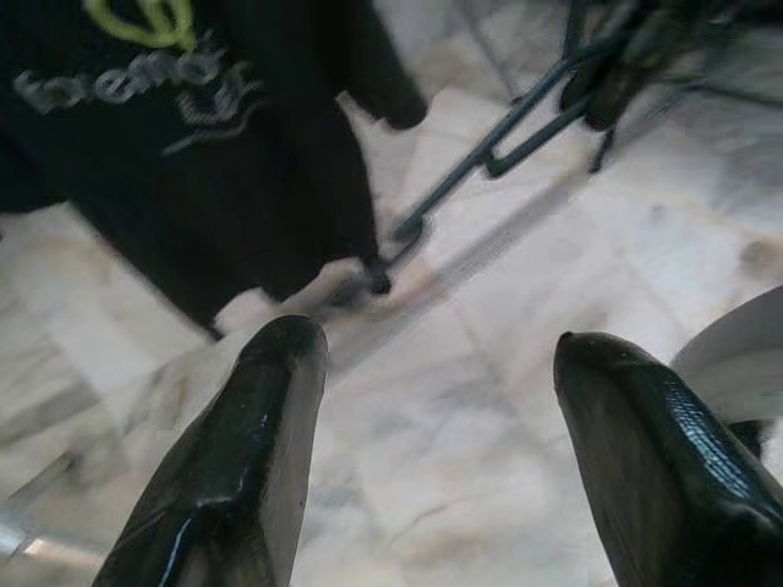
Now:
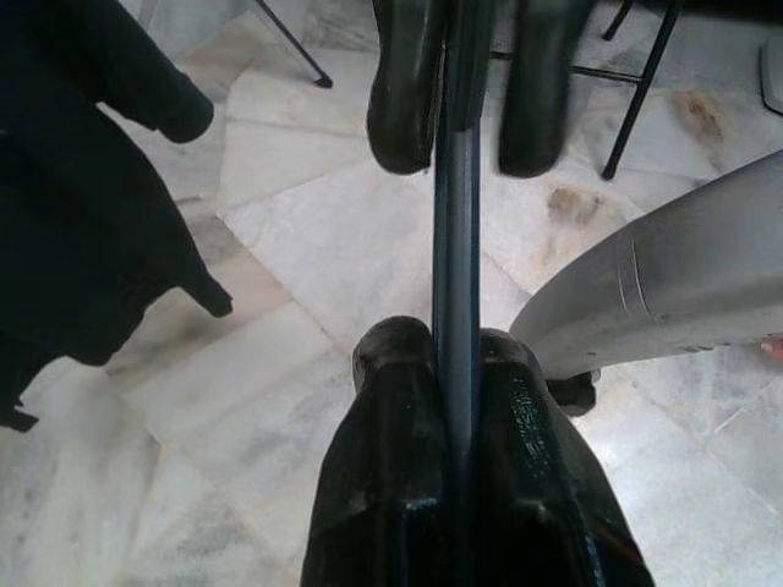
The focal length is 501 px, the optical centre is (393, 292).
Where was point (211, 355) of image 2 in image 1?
[365, 333]
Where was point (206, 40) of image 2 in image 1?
[416, 57]
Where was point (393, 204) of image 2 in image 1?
[563, 228]
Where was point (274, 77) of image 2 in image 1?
[471, 95]
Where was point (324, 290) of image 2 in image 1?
[479, 296]
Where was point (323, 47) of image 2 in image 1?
[523, 70]
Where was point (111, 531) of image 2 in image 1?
hidden
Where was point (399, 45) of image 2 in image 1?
moved
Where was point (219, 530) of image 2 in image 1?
[341, 489]
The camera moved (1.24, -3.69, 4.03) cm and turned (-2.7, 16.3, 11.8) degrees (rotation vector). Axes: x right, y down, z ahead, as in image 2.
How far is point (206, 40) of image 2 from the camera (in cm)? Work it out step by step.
Same point in image 1: (416, 57)
Lens distortion: small
With the camera's turn undone = (416, 57) rotated by (2.7, -16.3, -11.8) degrees = (215, 32)
Shift in x = 215 - 206 = 9 px, too small to triangulate
Depth by eye ≈ 112.9 cm
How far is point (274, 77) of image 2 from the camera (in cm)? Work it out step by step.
Same point in image 1: (471, 95)
Lens distortion: small
With the camera's turn undone = (471, 95) rotated by (2.7, -16.3, -11.8) degrees = (283, 68)
Shift in x = 283 - 274 = 9 px, too small to triangulate
Depth by eye ≈ 107.6 cm
